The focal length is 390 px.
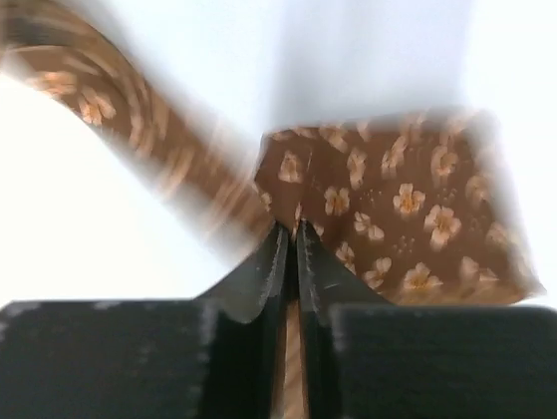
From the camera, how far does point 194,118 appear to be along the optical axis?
180mm

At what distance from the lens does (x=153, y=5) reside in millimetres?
176

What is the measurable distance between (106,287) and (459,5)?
205mm

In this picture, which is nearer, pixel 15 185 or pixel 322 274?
pixel 322 274

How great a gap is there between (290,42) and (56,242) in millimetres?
145

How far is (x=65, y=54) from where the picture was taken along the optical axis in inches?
7.12

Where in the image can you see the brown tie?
(388, 209)

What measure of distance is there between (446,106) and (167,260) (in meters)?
0.144

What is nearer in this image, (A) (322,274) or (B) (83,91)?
(A) (322,274)

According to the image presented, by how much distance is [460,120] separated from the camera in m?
0.168

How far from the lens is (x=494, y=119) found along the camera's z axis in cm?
16.6

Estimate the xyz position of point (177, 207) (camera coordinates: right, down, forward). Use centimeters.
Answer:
(-4.7, -0.1, 18.7)

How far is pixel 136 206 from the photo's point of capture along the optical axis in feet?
0.616

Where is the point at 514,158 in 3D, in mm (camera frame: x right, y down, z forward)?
(103, -22, 168)

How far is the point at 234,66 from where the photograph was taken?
0.175m

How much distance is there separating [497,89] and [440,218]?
0.198 ft

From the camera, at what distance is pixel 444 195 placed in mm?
172
